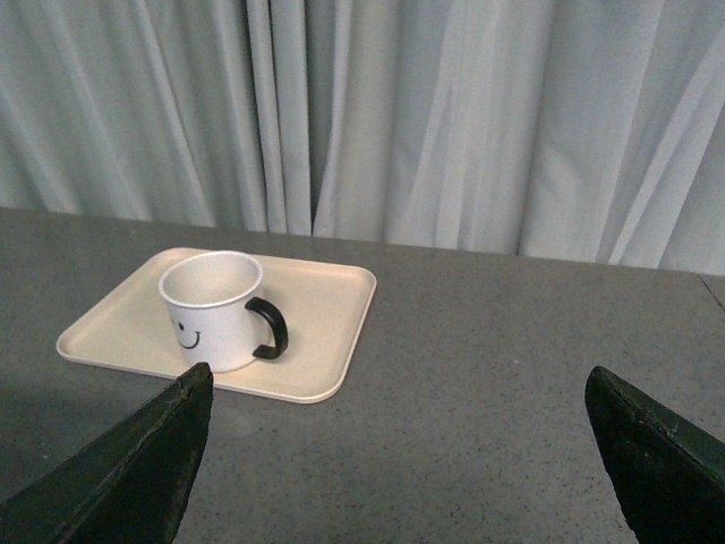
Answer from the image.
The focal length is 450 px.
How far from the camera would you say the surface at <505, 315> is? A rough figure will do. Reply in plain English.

Roughly 0.52 metres.

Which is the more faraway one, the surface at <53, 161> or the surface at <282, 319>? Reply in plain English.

The surface at <53, 161> sits farther back.

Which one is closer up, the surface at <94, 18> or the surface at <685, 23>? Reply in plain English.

The surface at <685, 23> is the nearer one.

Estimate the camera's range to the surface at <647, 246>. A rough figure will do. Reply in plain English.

Roughly 0.57 metres.

